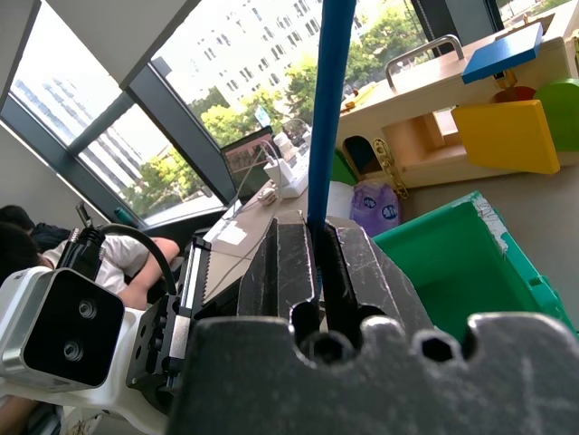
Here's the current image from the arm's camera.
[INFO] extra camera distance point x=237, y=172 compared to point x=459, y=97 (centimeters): 92.3
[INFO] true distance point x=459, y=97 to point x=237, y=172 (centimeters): 99.5
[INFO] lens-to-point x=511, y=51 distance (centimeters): 32.1
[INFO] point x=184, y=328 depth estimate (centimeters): 18.9
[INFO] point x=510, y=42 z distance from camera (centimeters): 33.7
